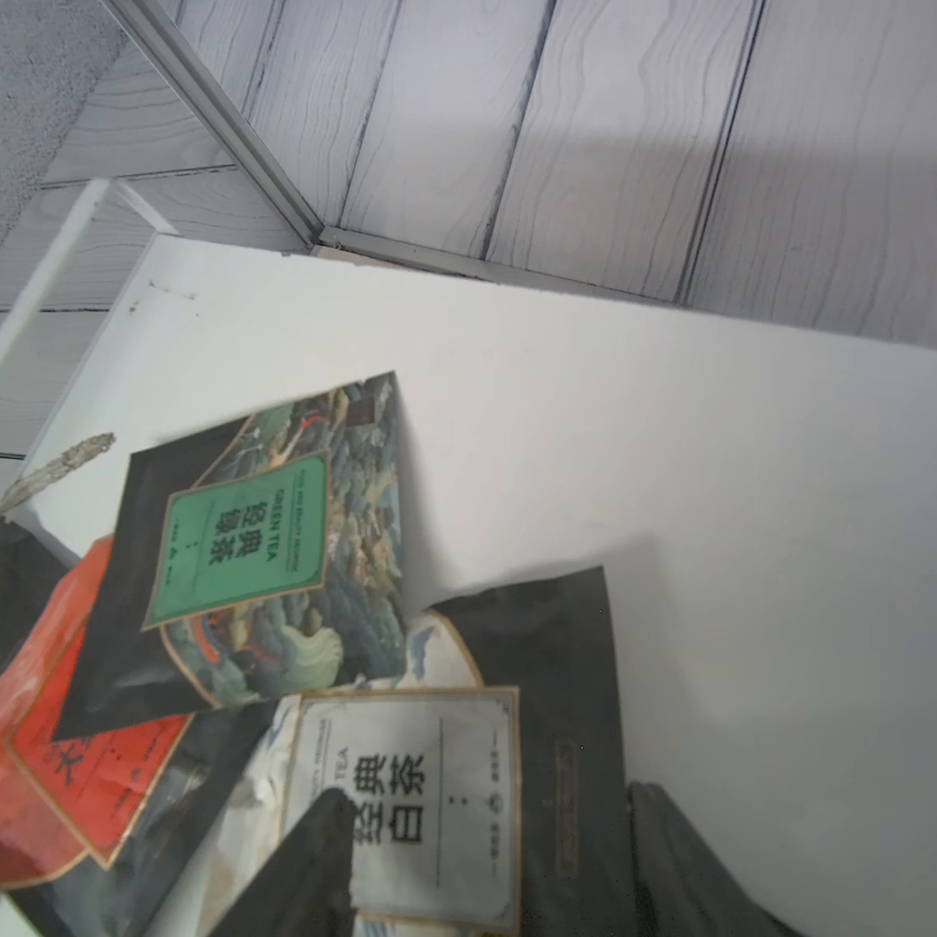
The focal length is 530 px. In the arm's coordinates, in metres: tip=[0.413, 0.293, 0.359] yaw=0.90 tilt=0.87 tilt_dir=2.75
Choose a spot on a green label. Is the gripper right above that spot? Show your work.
Green label: pixel (247, 532)
Going straight down, the gripper lands at: (497, 798)
Offset right in the image ≈ -0.074 m
Offset up in the image ≈ 0.055 m
Image right, in the arm's axes = (cos(yaw), sin(yaw)) = (cos(0.90), sin(0.90)) = (0.622, 0.783)
Image up, in the arm's axes = (-sin(yaw), cos(yaw)) = (-0.783, 0.622)
Move = offset right × image right + offset up × image up = -0.074 × (0.622, 0.783) + 0.055 × (-0.783, 0.622) = (-0.089, -0.024) m
Goal = tip + move = (0.413, 0.293) + (-0.089, -0.024) = (0.324, 0.269) m
Distance to move = √((-0.089)² + (-0.024)²) = 0.092 m
Lined up (within 0.02 m)? 0.092 ≥ 0.02, so no
